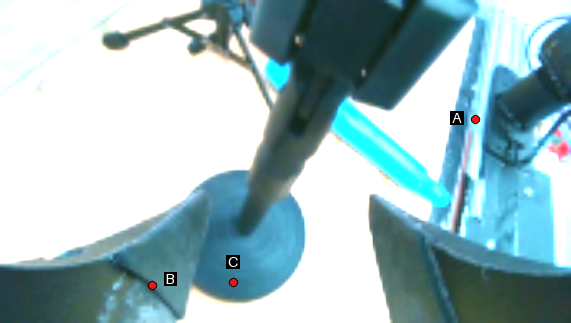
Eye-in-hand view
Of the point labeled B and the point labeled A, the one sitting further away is the point labeled A.
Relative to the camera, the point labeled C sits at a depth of 21.7 centimeters.
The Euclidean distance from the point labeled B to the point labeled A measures 45.7 centimeters.
